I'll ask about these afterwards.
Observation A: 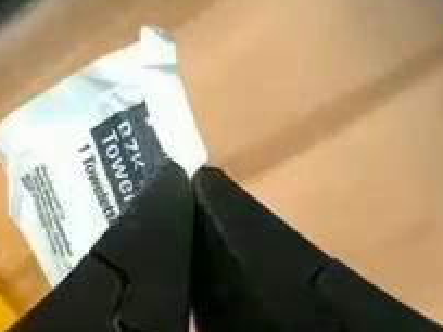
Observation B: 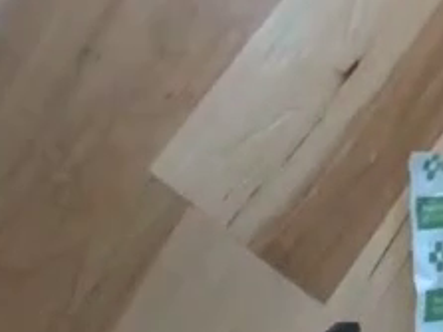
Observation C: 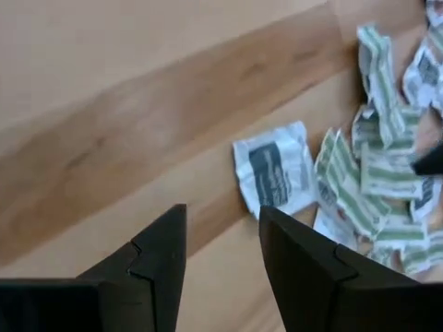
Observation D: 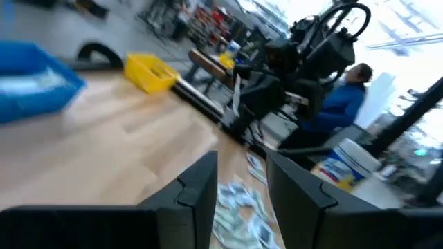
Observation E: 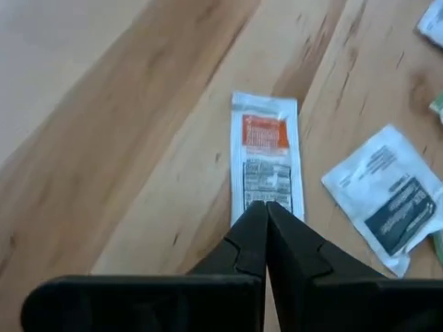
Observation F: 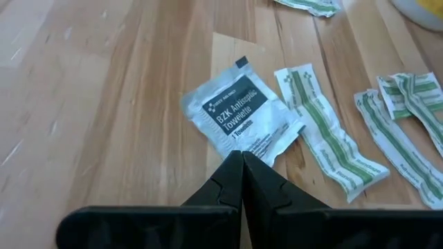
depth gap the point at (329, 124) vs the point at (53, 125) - 4.8 cm.
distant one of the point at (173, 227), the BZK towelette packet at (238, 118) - The BZK towelette packet at (238, 118).
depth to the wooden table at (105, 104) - 10.4 cm.
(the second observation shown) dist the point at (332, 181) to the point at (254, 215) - 1.8 cm.
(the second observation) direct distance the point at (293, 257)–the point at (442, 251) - 3.6 cm.
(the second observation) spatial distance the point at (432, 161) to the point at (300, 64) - 3.6 cm.
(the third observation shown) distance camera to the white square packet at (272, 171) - 17.5 cm.
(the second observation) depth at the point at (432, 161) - 13.7 cm.
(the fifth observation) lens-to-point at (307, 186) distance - 13.0 cm.
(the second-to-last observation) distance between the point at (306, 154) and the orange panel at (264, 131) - 2.2 cm.
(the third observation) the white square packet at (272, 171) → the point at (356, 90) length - 9.5 cm.
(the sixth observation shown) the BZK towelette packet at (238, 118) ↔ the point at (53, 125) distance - 8.5 cm.
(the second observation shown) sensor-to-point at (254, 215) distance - 12.6 cm.
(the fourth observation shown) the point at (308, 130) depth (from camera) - 211.0 cm.
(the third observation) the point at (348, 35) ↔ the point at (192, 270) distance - 18.0 cm.
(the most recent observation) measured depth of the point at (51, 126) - 9.3 cm.
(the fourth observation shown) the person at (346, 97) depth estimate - 201.3 cm.
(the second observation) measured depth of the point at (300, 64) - 12.8 cm.
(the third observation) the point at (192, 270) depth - 15.1 cm.
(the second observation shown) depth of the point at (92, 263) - 11.8 cm.
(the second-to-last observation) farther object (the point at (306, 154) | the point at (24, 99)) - The point at (306, 154).
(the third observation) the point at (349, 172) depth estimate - 21.4 cm.
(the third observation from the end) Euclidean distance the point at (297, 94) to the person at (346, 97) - 192.5 cm.
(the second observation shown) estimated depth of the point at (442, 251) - 13.7 cm.
